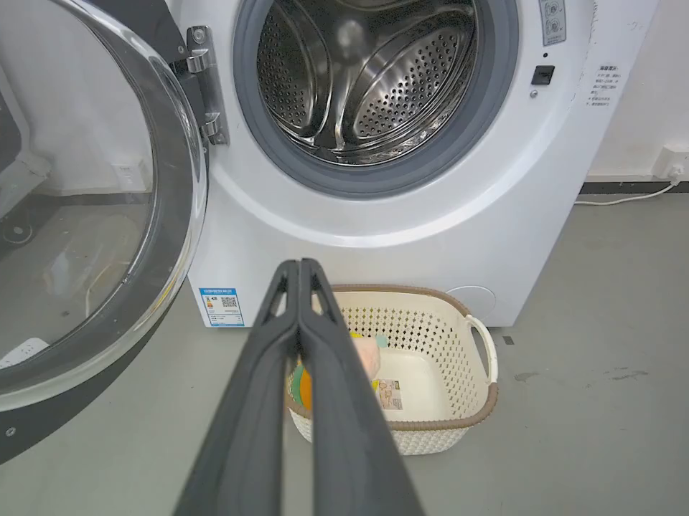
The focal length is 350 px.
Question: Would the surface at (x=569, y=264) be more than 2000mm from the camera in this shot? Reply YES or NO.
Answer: NO

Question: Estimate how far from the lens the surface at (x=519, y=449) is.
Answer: 568mm

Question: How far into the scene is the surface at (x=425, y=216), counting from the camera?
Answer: 552mm

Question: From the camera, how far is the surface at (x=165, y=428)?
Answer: 565mm

